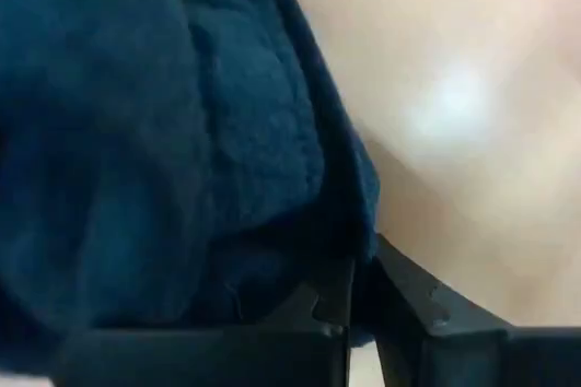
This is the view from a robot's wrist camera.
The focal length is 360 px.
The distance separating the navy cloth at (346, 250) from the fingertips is 0.6 inches.
